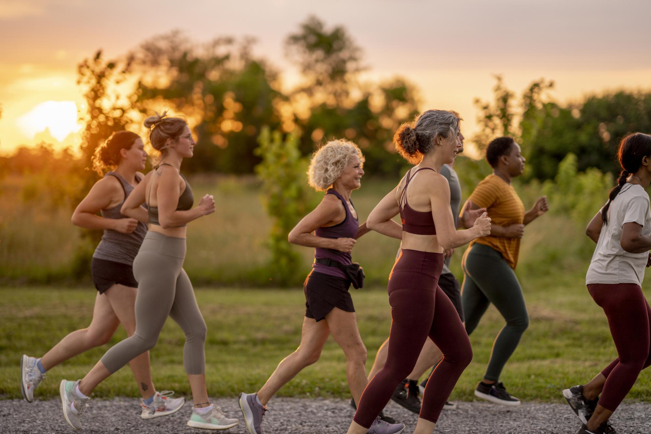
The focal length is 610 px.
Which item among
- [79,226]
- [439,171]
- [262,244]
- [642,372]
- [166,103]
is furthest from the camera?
[166,103]

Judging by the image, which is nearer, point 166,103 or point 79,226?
point 79,226

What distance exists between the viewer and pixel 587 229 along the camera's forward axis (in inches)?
166

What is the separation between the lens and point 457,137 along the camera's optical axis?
3551 millimetres

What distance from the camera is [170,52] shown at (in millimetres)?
52281

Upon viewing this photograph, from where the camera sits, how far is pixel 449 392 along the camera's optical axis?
11.8 ft

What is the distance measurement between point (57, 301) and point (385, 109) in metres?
45.7

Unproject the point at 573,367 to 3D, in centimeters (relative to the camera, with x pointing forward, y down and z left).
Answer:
(650, 160, -264)

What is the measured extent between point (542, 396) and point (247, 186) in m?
27.7

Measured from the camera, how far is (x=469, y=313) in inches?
208

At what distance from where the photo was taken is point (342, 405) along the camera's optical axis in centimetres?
527

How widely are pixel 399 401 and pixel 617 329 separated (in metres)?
1.72

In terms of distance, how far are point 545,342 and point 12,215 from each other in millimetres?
12077

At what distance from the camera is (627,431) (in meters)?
4.36

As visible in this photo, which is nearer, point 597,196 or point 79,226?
point 79,226

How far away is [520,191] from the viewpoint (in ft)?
52.9

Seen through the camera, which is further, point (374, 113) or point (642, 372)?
point (374, 113)

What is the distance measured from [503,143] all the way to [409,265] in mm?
2286

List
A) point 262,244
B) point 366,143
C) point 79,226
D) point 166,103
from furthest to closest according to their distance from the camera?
point 366,143
point 166,103
point 262,244
point 79,226

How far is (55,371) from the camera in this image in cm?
652

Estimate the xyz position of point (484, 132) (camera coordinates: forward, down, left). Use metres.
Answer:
(9.34, -1.30, -2.43)

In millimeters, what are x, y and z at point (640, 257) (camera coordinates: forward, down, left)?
(3963, 264, -2043)

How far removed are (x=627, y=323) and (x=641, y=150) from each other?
113 centimetres
